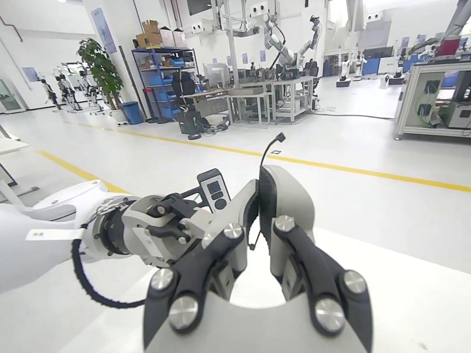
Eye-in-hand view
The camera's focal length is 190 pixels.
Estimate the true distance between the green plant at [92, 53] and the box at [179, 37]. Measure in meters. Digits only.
1.87
